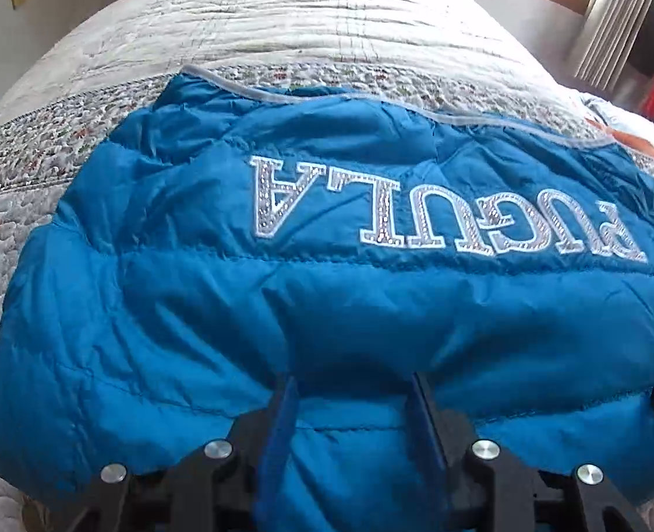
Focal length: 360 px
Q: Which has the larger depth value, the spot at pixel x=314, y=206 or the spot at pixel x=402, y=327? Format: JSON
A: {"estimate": "spot at pixel x=314, y=206"}
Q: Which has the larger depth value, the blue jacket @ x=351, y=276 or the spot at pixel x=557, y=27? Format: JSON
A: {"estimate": "spot at pixel x=557, y=27"}
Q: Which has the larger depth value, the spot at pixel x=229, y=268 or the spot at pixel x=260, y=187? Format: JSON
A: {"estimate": "spot at pixel x=260, y=187"}
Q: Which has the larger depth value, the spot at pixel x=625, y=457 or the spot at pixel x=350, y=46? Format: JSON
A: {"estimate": "spot at pixel x=350, y=46"}
